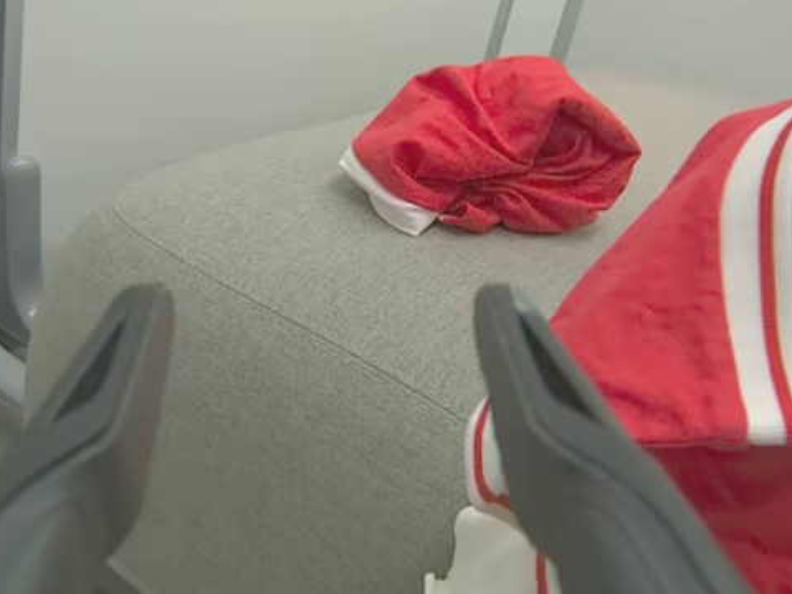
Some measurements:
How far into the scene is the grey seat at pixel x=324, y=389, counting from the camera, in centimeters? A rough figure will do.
About 40 centimeters.

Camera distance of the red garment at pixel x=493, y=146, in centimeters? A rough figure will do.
About 47 centimeters.

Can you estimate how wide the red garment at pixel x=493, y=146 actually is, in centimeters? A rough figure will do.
About 13 centimeters.

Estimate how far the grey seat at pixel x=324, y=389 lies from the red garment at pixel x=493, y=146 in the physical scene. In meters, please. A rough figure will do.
About 0.18 meters.

